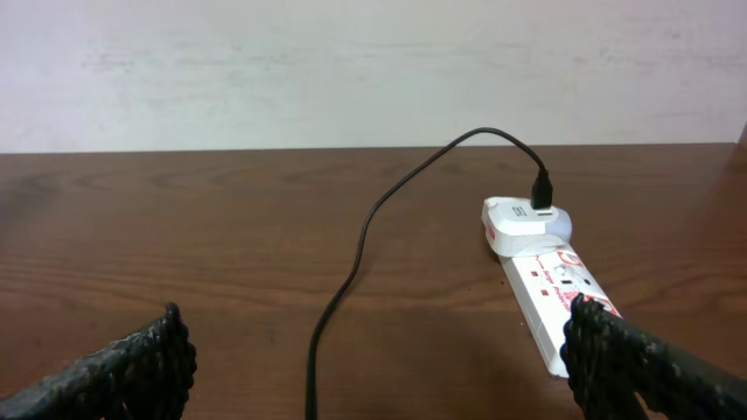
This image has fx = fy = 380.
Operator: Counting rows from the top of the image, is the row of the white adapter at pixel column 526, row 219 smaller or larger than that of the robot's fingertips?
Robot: smaller
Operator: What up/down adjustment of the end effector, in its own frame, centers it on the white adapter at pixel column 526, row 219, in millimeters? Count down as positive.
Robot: 74
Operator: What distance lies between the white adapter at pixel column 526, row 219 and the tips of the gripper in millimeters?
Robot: 270
